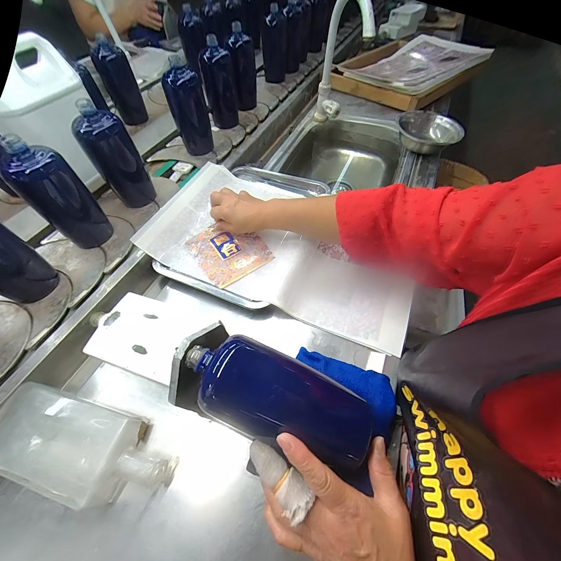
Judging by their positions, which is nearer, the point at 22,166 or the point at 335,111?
the point at 22,166

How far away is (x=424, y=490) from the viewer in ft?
0.701

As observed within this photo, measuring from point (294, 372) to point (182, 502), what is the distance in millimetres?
210

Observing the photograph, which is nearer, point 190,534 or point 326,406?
point 326,406

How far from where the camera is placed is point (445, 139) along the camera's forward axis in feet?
2.140

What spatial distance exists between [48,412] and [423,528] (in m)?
0.420

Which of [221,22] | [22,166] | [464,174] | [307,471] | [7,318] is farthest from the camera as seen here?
[464,174]

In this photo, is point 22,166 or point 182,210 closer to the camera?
point 22,166

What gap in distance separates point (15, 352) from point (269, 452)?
16.26 inches

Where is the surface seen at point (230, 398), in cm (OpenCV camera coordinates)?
(-4.7, 11.2, 23.4)

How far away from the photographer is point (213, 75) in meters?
0.638

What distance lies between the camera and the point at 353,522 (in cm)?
19.8

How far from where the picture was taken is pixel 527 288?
0.645ft

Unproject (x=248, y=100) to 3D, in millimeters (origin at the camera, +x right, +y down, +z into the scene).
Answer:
(-102, -573, 785)

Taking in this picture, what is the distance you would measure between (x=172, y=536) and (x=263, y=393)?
200 mm

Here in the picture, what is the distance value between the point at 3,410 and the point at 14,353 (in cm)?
9.0

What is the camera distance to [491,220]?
221mm

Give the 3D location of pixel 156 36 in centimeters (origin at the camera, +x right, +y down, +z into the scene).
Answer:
(-62.6, -122.8, 124.0)

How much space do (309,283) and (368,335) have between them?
125mm

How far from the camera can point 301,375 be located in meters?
0.255

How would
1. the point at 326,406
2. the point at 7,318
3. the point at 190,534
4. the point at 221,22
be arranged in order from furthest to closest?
1. the point at 221,22
2. the point at 7,318
3. the point at 190,534
4. the point at 326,406

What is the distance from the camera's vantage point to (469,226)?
23.7 cm

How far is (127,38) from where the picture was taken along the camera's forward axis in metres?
1.269
